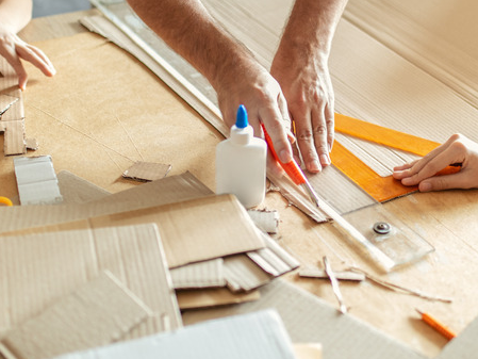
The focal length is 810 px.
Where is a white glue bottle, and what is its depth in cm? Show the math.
Location: (242, 163)
Endpoints: (240, 104), (245, 207)
Size in the image = √((245 − 240)² + (207 − 104)²) = 103 px
Actual size ≈ 11.3 cm
Distance from the camera = focal length × actual size ÷ size in the image = 810 × 11.3 ÷ 103 = 88.9 cm
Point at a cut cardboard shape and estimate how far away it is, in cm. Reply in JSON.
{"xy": [11, 289], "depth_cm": 76.6}
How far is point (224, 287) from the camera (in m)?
0.80
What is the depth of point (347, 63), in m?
1.22
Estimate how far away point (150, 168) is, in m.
0.98
